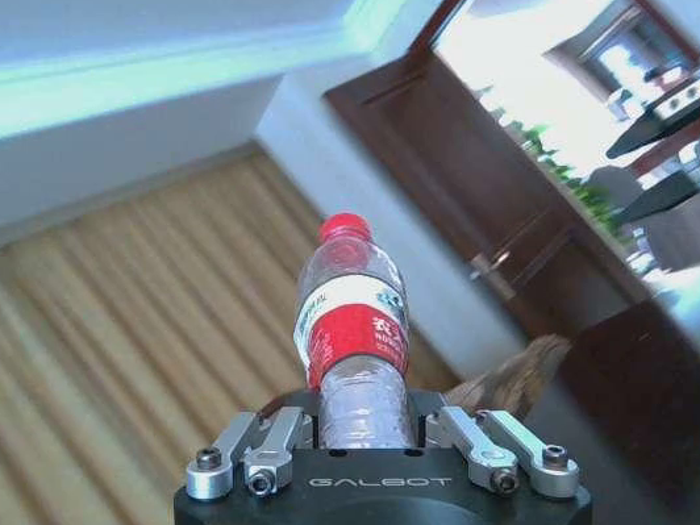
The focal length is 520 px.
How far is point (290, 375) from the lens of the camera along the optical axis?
6.985 ft

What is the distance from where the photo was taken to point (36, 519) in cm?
139.0

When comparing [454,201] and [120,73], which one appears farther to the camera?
[454,201]

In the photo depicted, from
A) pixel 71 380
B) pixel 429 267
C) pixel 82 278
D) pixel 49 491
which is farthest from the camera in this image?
pixel 429 267

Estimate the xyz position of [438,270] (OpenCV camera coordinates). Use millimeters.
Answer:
(372, 35, 2196)

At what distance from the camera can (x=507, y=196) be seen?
1.978 metres

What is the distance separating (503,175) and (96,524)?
1795 mm

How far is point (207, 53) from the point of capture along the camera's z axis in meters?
1.812

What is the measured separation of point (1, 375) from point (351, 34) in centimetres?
188.6

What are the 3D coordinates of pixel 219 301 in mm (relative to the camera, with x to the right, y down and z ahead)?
(-540, 164, 2124)

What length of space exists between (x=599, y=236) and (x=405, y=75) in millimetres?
959

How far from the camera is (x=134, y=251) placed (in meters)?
2.054

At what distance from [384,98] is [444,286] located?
79.9 cm

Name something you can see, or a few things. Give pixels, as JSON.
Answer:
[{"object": "bottle", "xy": [351, 344]}]

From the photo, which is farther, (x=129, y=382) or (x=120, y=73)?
(x=129, y=382)

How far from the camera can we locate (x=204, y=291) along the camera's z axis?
2123 mm

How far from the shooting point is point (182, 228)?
2.231m

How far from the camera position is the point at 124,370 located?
1764mm
